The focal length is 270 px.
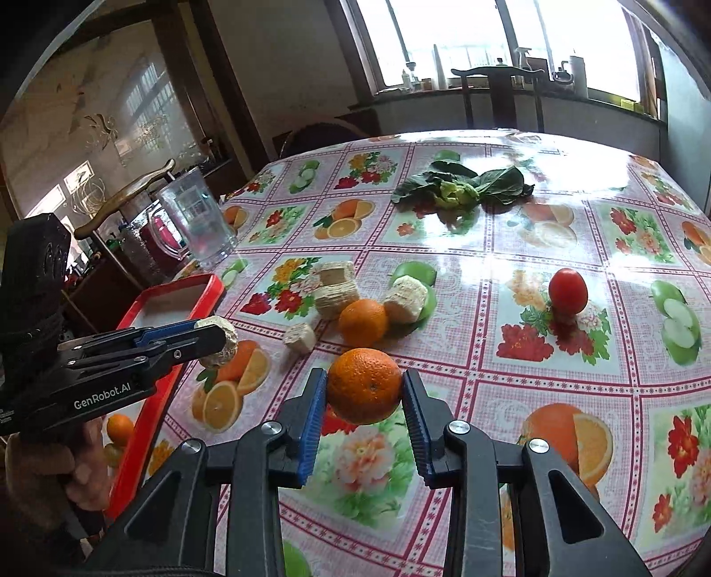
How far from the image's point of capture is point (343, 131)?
143.6 cm

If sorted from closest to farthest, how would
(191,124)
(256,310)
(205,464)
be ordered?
(205,464) < (256,310) < (191,124)

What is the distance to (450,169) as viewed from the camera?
31.9 cm

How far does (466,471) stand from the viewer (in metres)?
0.058

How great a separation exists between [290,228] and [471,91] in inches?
50.45

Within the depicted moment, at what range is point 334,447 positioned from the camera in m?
0.151

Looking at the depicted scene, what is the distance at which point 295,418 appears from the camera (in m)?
0.084

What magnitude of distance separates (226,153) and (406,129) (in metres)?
1.079

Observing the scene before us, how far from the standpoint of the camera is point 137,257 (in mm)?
609

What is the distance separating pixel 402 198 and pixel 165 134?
165.3 centimetres

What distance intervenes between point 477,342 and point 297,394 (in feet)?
0.430

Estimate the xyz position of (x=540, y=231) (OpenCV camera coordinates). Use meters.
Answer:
(0.180, -0.075, 0.229)

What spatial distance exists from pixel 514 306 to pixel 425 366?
8.5 centimetres

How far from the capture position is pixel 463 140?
36.5 cm

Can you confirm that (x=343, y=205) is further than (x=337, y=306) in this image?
Yes

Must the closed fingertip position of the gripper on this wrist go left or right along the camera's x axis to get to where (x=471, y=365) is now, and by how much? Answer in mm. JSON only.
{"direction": "right", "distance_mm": 70}

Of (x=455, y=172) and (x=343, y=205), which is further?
(x=343, y=205)

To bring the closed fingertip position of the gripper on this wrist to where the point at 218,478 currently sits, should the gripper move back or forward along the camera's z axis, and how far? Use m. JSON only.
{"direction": "back", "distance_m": 0.068}

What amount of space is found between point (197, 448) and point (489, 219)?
0.307m

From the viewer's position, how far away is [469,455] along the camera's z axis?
64 millimetres

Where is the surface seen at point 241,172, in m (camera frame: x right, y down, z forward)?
(-0.761, -0.839, 1.456)

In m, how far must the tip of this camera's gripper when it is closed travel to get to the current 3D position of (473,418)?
0.071

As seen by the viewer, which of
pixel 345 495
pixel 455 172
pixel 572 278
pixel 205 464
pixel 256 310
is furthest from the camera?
pixel 455 172

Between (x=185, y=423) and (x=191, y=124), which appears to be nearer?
(x=185, y=423)

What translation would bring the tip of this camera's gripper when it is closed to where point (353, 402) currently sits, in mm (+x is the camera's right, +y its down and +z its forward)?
(-5, 4, -20)

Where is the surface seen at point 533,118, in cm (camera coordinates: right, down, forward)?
(82.3, -90.7, 89.5)

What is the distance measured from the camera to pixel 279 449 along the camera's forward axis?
7.2 centimetres
